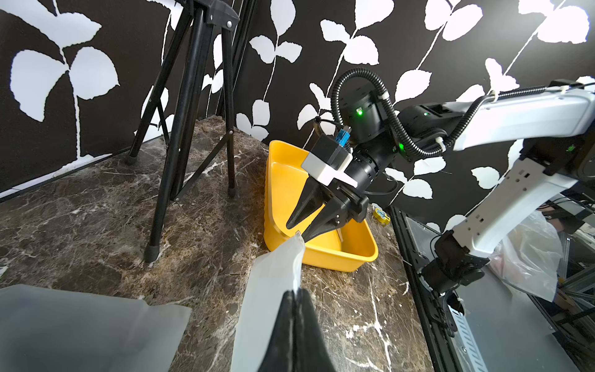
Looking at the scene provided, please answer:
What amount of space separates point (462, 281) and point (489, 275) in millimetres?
432

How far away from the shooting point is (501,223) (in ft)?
1.234

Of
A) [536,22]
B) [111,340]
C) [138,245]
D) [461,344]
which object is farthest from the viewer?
[536,22]

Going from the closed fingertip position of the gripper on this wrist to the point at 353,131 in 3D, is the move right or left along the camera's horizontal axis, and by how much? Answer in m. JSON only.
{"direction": "right", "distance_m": 0.083}

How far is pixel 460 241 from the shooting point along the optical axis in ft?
1.429

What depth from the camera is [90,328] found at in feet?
0.652

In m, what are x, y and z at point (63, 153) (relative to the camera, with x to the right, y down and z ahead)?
(-0.388, -0.042, 0.352)

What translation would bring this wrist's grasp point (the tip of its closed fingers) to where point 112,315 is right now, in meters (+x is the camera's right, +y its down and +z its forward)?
(-0.186, 0.081, 0.119)

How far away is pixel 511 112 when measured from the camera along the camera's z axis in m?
0.264

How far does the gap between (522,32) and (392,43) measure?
308 millimetres

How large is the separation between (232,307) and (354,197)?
231mm

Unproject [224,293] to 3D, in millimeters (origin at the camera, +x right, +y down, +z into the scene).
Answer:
(-102, 161, 317)

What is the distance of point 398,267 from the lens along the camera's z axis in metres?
0.548

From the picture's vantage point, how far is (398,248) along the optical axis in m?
0.609

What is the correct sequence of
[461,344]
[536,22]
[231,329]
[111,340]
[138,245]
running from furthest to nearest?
1. [536,22]
2. [461,344]
3. [138,245]
4. [231,329]
5. [111,340]

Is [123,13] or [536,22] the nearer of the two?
[123,13]

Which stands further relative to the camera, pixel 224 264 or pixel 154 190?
pixel 154 190

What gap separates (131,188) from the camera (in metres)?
0.379

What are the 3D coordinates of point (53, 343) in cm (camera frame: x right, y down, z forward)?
(-20.7, 13.3, 18.0)

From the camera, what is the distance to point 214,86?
706 millimetres

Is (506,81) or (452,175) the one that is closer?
(506,81)

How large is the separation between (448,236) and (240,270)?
45.1 centimetres

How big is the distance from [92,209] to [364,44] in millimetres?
738

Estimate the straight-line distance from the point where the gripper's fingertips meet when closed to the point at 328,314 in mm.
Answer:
322

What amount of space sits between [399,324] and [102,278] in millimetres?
503

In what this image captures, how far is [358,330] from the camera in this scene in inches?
14.37

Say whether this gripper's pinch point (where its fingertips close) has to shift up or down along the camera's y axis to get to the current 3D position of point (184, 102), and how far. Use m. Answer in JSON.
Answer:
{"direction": "up", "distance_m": 0.137}
